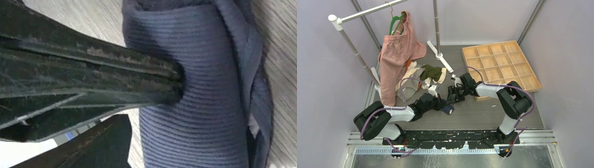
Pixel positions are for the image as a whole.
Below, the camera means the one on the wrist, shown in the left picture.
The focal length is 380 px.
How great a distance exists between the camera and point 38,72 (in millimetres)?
138

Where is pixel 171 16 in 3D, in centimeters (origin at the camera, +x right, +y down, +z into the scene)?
(0.9, -2.6, 14.5)

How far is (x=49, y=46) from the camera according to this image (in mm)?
140

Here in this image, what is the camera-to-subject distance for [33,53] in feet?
0.459

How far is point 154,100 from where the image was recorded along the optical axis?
0.158 m

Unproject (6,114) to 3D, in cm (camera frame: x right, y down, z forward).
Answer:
(-5.5, 1.2, 16.4)

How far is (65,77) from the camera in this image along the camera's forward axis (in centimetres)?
14.0

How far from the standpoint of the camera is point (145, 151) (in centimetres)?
17.4

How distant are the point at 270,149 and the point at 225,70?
0.155 feet

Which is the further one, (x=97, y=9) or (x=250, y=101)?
(x=97, y=9)

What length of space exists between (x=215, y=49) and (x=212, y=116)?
1.07 inches

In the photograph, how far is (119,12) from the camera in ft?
0.793

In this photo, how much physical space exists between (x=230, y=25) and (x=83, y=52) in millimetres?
55

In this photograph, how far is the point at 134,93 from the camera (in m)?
0.149

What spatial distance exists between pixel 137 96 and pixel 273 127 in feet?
0.203
